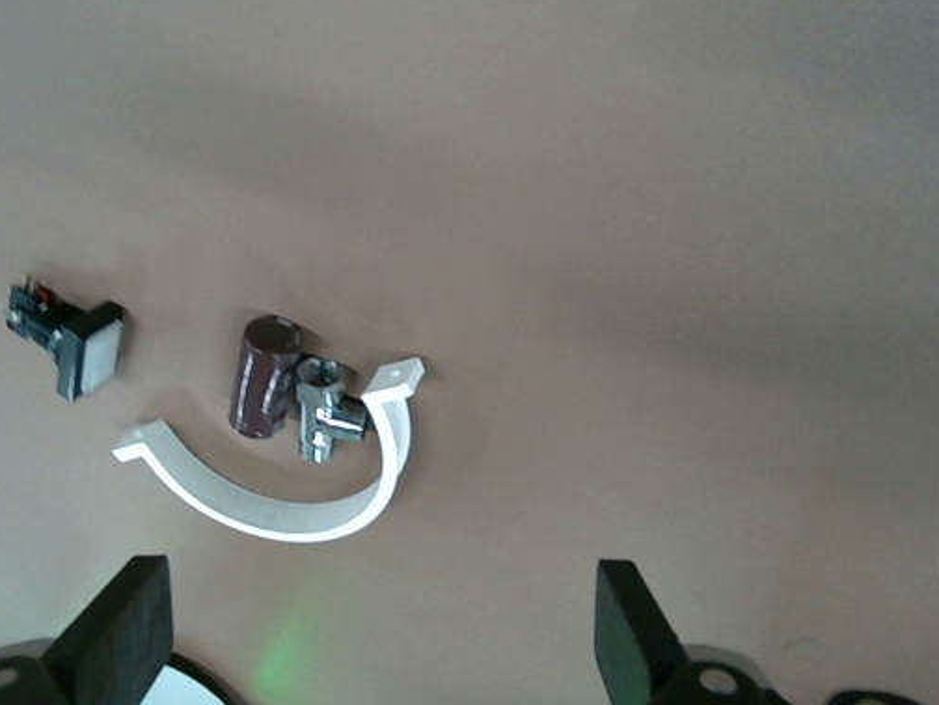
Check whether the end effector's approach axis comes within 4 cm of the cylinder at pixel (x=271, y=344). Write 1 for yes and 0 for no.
0
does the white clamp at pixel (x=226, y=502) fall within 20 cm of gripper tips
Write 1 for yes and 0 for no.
0
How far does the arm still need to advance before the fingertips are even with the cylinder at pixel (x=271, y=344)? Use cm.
18.8 cm.
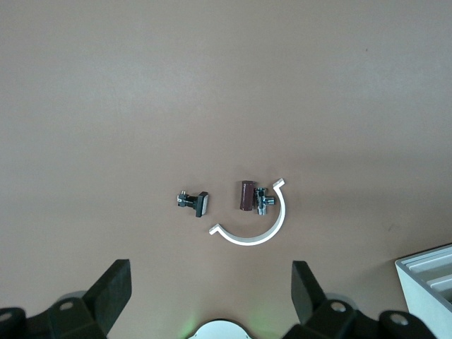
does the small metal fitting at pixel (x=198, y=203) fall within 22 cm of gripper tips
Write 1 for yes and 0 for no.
0
